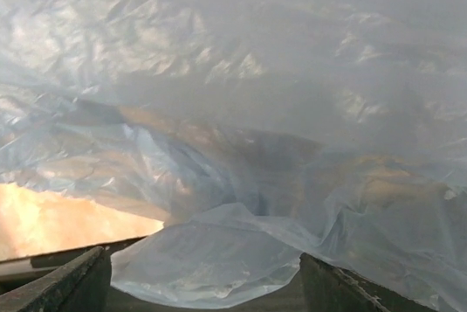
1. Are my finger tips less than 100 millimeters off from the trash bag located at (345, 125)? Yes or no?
Yes.
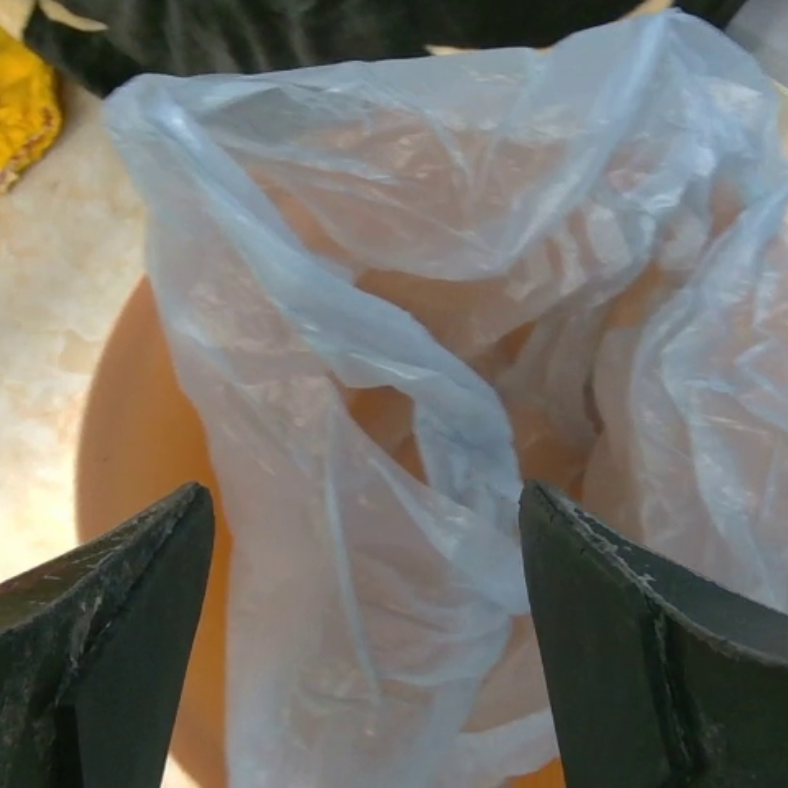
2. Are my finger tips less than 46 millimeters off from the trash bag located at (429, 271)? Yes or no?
No.
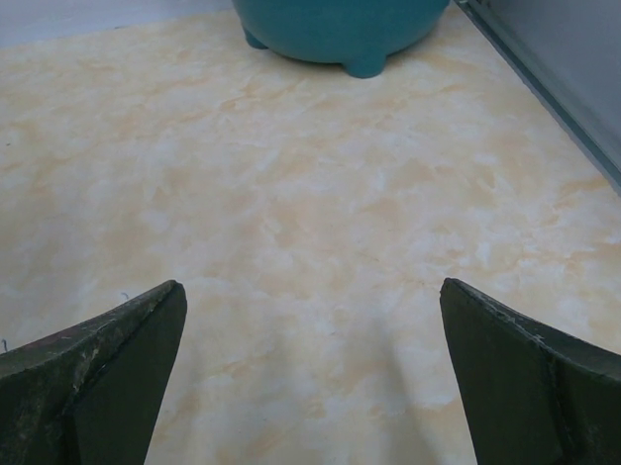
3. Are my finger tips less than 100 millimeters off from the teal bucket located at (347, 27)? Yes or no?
No.
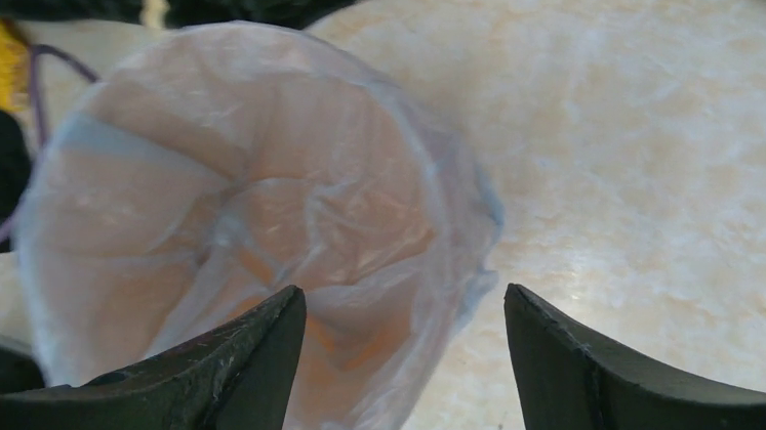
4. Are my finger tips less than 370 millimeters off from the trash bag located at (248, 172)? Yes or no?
Yes.
